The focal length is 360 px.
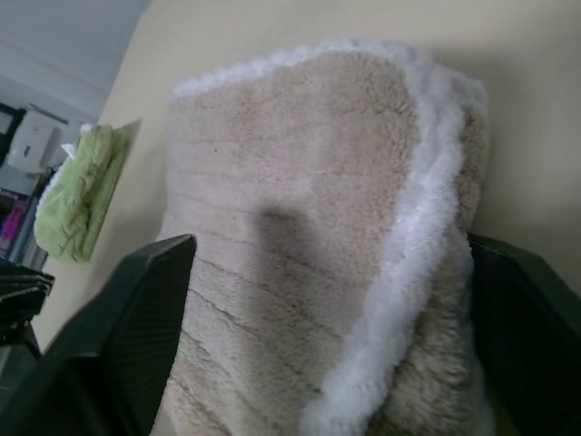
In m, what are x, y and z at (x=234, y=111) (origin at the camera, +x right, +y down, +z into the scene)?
(-0.019, -0.040, 0.136)

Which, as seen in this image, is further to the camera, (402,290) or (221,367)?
(221,367)

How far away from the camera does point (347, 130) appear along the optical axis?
0.094 m

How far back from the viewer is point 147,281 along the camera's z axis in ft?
0.223

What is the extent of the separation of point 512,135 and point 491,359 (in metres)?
0.053

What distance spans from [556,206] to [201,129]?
0.416 ft

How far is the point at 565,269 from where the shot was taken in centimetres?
7.6

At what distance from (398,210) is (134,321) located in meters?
0.057

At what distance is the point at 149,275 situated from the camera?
2.73 inches

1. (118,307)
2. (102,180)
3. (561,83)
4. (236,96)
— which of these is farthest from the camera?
(102,180)

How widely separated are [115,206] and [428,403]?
37.0cm

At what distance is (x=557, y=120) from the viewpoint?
8.4 centimetres

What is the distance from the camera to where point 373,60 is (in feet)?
0.295

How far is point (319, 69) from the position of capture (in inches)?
4.03

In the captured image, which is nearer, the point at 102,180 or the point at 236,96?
the point at 236,96

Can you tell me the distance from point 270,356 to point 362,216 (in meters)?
0.044

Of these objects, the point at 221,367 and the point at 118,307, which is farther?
the point at 221,367

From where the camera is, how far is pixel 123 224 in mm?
335

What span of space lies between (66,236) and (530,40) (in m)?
0.434

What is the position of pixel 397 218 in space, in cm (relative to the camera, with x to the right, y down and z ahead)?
(2.4, 0.0, 7.8)

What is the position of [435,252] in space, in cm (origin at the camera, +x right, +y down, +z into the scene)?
(3.0, 0.7, 7.2)

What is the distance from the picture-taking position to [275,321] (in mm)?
99

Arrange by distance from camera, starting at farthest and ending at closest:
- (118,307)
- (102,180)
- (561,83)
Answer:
1. (102,180)
2. (561,83)
3. (118,307)
